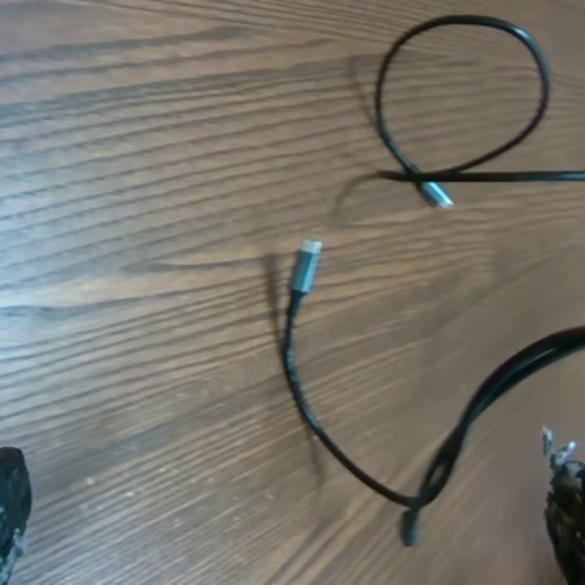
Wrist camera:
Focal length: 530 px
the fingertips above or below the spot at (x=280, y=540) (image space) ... above
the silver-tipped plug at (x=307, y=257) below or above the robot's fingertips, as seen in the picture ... above
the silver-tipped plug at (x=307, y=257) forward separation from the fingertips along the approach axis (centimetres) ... 21
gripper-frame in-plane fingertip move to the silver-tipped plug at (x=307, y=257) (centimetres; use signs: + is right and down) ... [1, 4]
